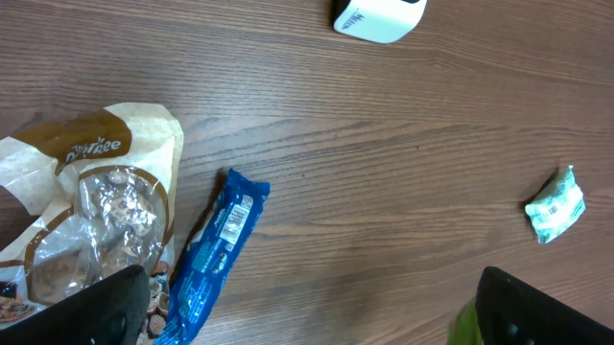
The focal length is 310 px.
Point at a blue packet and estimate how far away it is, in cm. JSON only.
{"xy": [216, 244], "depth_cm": 29.2}
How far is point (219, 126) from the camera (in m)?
0.322
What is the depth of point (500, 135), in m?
0.490
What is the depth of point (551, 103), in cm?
53.6
